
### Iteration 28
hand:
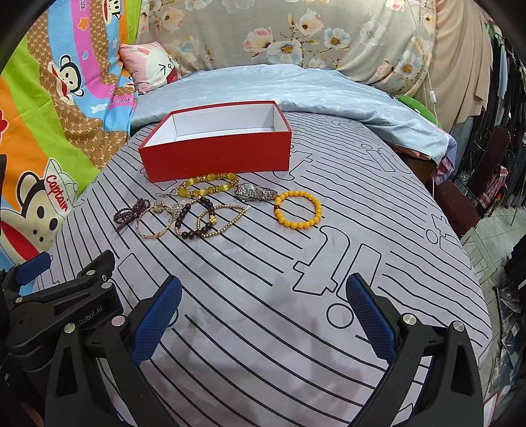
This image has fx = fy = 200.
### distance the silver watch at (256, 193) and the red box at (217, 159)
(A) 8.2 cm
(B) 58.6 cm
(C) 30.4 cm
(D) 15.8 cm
A

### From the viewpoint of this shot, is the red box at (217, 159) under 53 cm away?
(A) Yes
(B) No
A

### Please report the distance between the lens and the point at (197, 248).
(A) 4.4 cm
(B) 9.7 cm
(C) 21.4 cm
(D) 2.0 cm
C


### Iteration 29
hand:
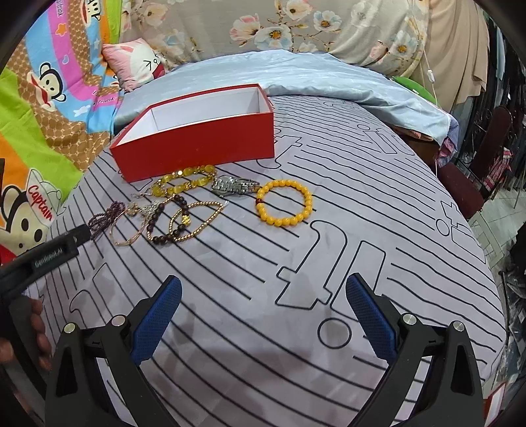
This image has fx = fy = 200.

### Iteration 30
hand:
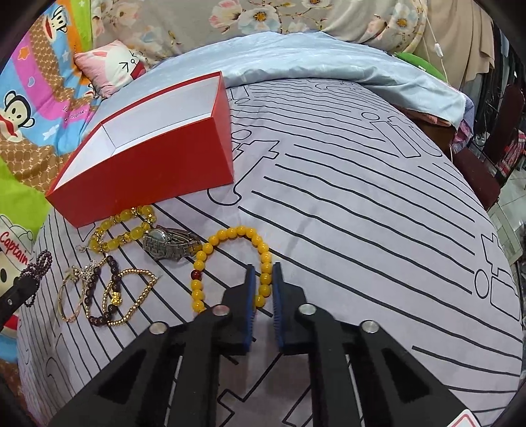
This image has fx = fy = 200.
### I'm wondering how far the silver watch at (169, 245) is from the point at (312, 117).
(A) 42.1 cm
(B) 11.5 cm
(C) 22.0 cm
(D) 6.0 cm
C

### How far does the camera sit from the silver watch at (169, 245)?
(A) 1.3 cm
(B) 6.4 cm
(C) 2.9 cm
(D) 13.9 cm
D

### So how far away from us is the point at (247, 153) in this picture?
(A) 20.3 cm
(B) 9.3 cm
A

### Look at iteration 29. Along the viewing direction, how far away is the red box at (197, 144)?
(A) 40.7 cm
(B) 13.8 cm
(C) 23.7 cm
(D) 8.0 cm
C

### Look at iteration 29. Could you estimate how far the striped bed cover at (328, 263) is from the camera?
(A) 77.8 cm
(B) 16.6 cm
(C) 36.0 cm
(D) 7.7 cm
B

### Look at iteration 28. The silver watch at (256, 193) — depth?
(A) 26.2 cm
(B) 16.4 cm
A

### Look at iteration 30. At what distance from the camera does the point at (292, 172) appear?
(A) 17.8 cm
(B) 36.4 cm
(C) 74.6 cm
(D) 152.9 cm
A

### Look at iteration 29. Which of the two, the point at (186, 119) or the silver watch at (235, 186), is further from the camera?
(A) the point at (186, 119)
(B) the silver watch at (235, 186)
A

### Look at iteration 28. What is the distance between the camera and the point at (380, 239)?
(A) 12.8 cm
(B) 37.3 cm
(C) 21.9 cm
C

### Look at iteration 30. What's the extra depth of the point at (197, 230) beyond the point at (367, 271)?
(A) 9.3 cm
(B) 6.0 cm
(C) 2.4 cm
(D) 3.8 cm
D

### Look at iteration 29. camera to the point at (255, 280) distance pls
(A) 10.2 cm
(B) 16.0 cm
B

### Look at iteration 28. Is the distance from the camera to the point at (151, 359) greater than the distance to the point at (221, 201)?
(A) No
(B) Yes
A

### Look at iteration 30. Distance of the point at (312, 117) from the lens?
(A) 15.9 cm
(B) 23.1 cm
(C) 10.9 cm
B

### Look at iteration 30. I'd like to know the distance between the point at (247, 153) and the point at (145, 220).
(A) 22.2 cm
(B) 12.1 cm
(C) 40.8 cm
B

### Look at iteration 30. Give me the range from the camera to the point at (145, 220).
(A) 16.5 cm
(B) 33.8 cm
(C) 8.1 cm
A

